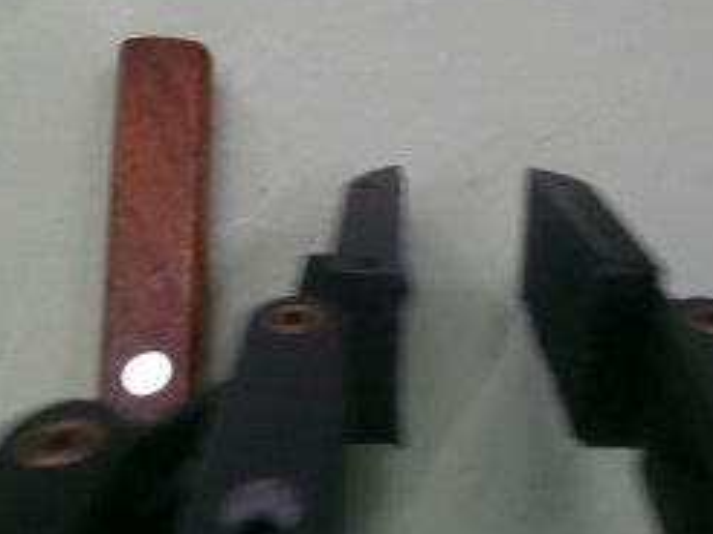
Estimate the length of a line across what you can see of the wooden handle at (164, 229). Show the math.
True size ~ 1.4 cm
Opposite edges: (112, 227), (205, 231)
Size in pixels = sqrt((205 - 112)**2 + (231 - 227)**2) = 93 px
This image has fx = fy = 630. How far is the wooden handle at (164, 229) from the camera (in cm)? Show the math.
Distance = focal length * true size / size in pixels = 630 * 1.4 / 93 = 9.5 cm
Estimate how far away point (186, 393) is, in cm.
8.6
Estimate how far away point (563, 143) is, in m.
0.13
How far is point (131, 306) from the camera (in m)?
0.10
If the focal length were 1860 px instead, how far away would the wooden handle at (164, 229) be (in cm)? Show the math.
Distance = focal length * true size / size in pixels = 1860 * 1.4 / 93 = 28.0 cm
